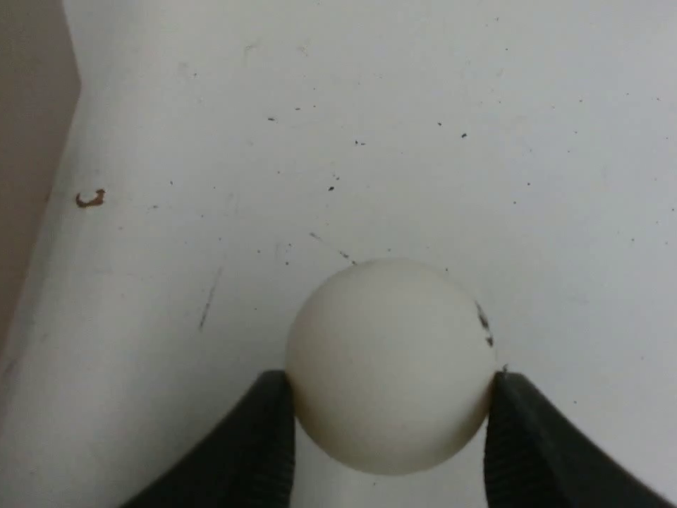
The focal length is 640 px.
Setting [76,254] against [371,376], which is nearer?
[371,376]

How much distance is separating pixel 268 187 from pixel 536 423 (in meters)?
0.161

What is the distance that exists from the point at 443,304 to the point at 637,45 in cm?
23.6

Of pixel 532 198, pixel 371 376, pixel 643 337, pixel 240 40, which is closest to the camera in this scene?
pixel 371 376

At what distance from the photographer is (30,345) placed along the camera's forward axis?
19.7 cm

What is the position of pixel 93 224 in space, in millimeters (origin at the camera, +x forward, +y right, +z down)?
(227, -84, -10)

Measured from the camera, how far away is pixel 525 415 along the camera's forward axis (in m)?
0.095

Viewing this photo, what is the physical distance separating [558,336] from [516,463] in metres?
0.104

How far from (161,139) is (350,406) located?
0.579 ft

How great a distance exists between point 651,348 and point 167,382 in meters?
0.145

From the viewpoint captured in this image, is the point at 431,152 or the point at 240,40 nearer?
the point at 431,152

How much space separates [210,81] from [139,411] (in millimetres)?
152

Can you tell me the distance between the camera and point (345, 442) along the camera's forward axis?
0.110m

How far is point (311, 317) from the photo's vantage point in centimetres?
11.8

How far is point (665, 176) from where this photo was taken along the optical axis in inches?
9.27

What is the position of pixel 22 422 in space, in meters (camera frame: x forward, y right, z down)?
(0.181, -0.087, 0.046)

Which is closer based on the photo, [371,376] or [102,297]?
[371,376]

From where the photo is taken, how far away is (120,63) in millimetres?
287

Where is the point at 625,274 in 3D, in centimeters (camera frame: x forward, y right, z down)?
(20.7, 9.5, 0.7)

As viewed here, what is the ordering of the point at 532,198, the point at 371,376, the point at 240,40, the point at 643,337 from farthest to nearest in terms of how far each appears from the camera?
the point at 240,40, the point at 532,198, the point at 643,337, the point at 371,376

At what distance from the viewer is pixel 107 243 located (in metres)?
0.221

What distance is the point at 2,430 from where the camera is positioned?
7.10 inches

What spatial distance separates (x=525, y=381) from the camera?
0.364 feet
